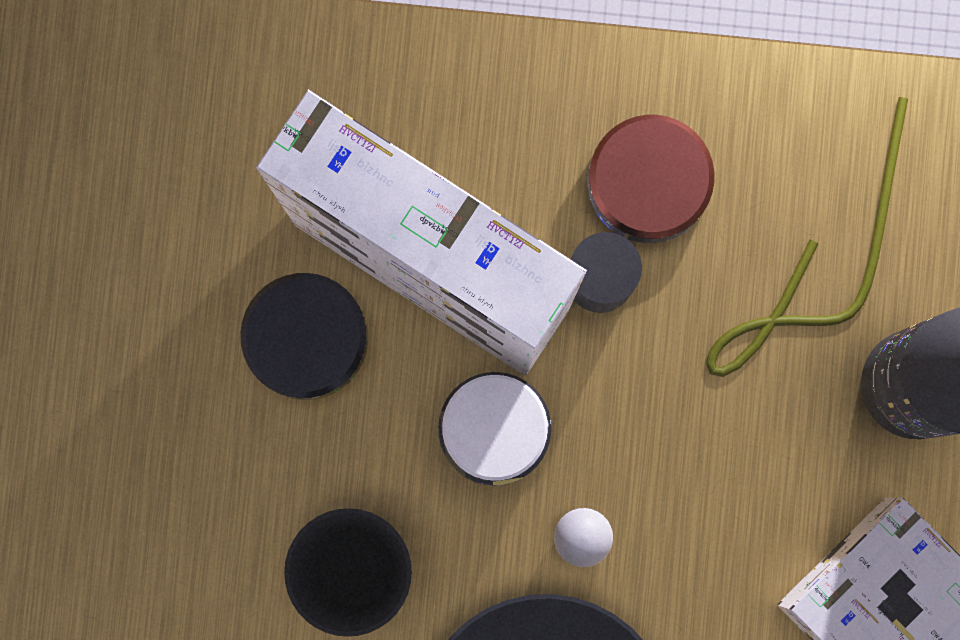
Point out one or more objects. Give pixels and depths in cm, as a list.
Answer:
- jar [494,428]: 144.1 cm
- can [304,336]: 153.7 cm

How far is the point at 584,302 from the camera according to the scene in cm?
153.5

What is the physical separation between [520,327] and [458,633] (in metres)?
0.299

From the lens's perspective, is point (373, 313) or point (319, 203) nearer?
point (319, 203)

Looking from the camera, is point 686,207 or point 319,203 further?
point 686,207

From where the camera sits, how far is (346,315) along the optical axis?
5.048 feet

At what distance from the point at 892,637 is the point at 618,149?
14.62 inches

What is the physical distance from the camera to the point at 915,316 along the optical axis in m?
1.573

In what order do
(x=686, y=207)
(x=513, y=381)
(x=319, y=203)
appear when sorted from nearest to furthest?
(x=319, y=203)
(x=513, y=381)
(x=686, y=207)

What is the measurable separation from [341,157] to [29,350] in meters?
0.374

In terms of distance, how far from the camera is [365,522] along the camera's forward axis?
4.938 ft

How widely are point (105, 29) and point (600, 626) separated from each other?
535 mm

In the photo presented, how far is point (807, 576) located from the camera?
5.088ft

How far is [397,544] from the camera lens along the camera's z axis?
1484mm

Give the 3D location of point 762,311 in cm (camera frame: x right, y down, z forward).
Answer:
(19.5, -0.6, 157.4)

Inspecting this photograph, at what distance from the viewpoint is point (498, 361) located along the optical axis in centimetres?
157.1

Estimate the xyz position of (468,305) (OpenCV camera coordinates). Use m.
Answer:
(-0.007, -0.008, 1.294)

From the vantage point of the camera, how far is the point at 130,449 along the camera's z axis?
1566 millimetres
